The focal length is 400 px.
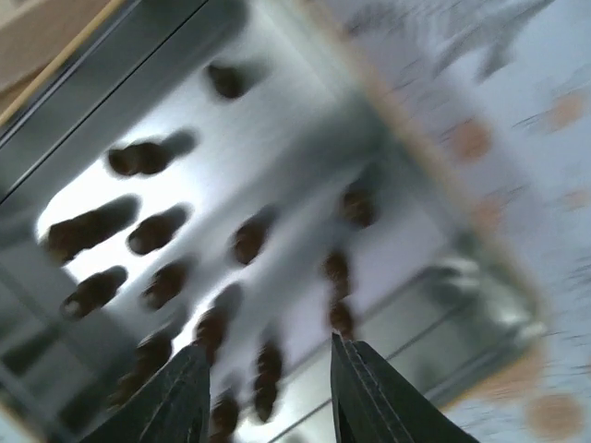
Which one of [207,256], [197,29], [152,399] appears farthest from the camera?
[207,256]

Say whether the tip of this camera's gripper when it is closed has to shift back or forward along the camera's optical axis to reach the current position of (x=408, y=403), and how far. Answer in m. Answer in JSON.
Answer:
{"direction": "back", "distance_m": 0.031}

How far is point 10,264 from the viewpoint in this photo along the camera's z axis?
18.7 centimetres

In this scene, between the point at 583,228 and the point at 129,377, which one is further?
the point at 583,228

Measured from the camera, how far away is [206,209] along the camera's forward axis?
0.19 meters

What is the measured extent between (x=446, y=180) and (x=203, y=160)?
0.11m

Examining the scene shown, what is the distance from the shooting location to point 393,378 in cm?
7.3

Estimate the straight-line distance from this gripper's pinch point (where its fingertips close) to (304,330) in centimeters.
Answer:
10.6

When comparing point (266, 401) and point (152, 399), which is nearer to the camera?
point (152, 399)

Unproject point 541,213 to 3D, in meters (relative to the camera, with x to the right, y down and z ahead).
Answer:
(0.115, -0.004, 0.192)

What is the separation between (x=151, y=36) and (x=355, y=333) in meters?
0.17

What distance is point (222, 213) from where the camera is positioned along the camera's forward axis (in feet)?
0.61

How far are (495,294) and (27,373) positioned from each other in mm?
220

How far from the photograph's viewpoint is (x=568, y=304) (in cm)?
20.1

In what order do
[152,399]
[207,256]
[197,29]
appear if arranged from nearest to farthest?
[152,399] → [197,29] → [207,256]

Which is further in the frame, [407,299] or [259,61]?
[407,299]

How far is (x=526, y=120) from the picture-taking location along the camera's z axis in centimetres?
18.4

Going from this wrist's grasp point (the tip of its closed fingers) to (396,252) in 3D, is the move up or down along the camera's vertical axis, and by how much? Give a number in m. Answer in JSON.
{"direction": "up", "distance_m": 0.020}

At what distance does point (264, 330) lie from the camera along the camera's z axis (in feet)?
0.65

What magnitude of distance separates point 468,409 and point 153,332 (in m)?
0.17

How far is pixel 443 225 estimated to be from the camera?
190mm

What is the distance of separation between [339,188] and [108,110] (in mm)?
112

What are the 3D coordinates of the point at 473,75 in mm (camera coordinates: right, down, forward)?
(78, -65, 180)

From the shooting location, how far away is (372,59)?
0.18 metres

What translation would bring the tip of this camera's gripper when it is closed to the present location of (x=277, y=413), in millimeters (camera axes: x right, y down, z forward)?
(-5, 66, 111)

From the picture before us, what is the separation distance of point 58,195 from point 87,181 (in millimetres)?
16

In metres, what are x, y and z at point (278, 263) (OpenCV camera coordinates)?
(-0.009, 0.020, 0.192)
